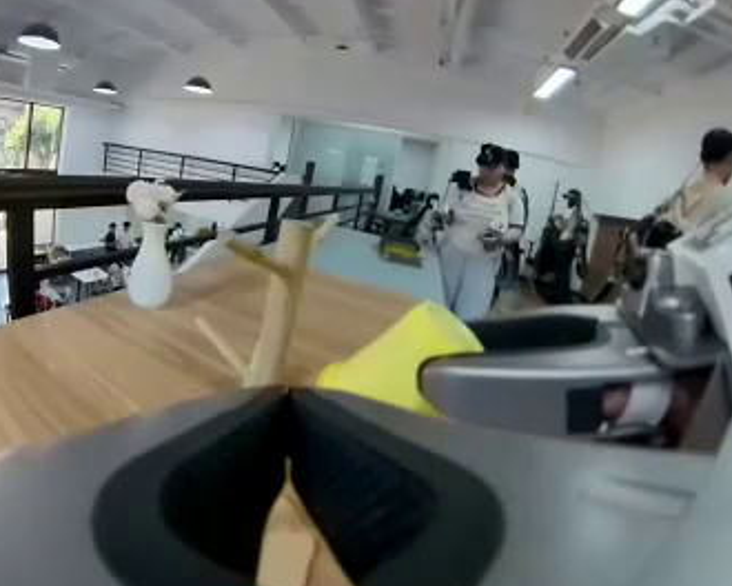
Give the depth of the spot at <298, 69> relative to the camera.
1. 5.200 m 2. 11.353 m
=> 1
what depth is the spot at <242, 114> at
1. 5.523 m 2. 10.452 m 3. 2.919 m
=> 1
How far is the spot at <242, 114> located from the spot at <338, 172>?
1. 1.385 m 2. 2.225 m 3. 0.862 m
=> 2
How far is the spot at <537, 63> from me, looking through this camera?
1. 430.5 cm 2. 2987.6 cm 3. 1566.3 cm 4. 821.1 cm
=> 1
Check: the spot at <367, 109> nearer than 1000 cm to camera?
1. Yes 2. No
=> 1
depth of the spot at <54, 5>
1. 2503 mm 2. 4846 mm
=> 1
